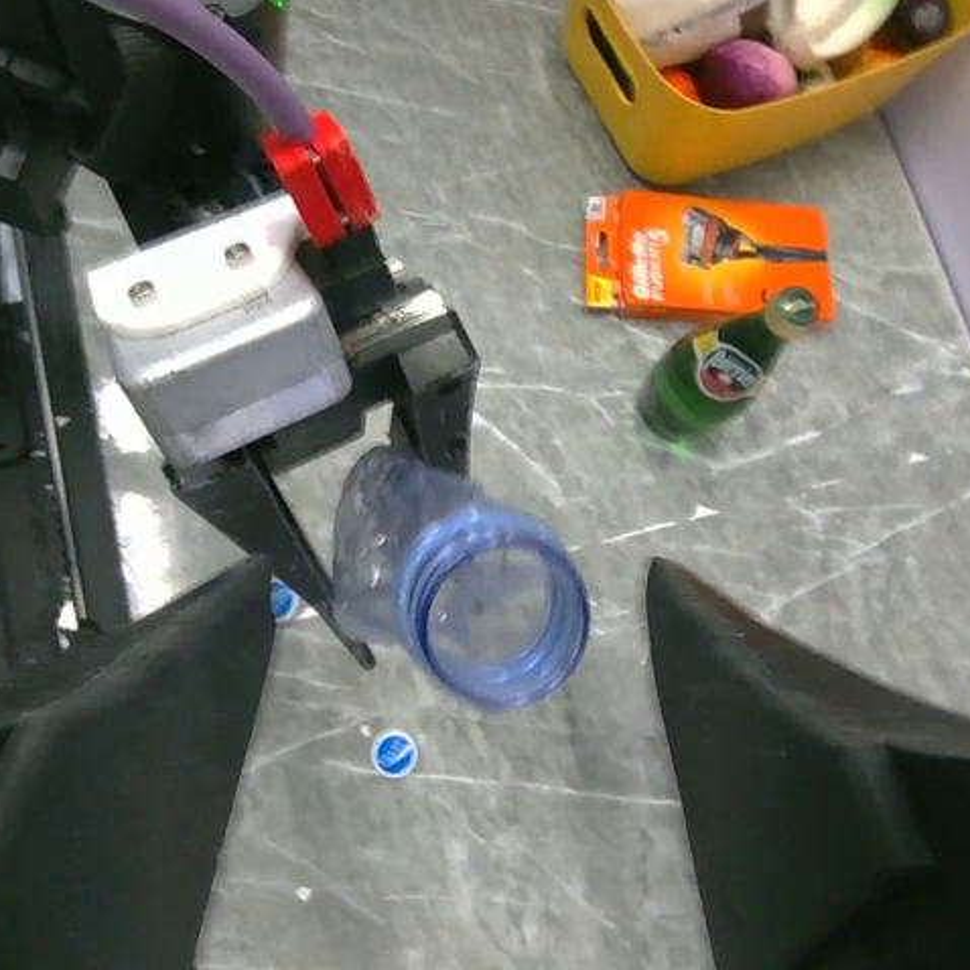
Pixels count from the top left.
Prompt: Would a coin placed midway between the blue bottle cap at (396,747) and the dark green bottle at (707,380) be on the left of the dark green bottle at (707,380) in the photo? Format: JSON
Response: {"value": "yes"}

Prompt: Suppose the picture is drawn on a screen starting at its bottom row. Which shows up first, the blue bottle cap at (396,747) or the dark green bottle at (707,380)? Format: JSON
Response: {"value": "the blue bottle cap"}

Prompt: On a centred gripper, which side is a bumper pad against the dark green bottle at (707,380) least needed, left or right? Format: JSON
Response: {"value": "left"}

